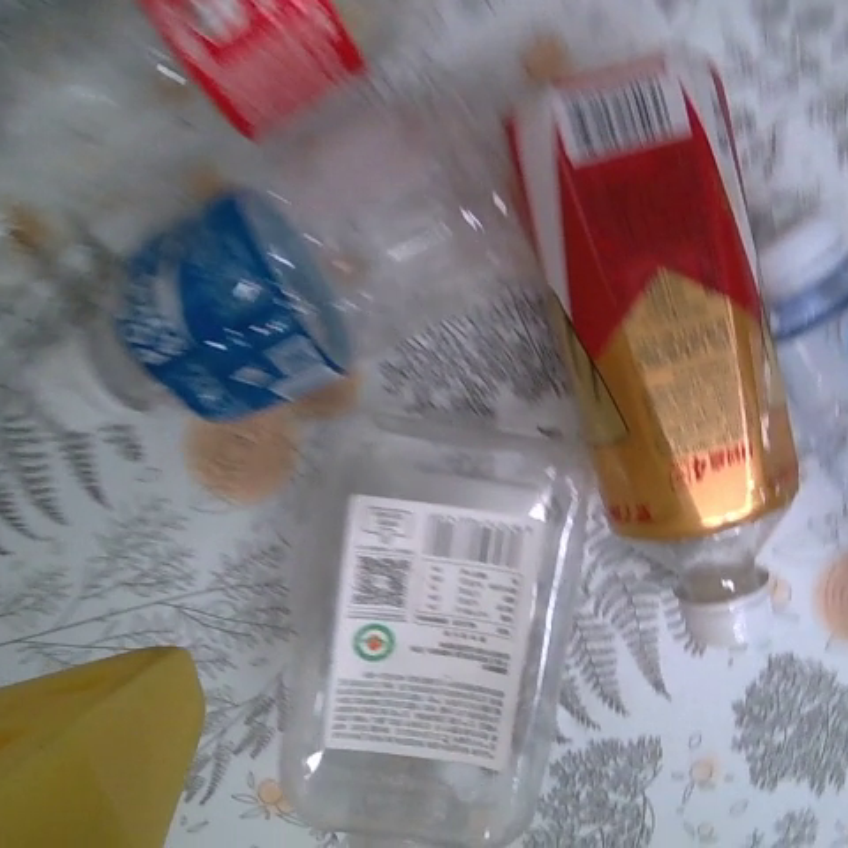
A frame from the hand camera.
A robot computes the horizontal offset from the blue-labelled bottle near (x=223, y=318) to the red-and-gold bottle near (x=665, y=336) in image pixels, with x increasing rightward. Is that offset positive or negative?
Positive.
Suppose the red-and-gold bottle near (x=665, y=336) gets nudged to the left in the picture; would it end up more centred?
Yes.
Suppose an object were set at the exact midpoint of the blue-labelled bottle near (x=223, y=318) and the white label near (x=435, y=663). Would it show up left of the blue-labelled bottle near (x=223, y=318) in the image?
No.
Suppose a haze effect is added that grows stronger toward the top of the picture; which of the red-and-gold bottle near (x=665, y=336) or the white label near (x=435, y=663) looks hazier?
The red-and-gold bottle.
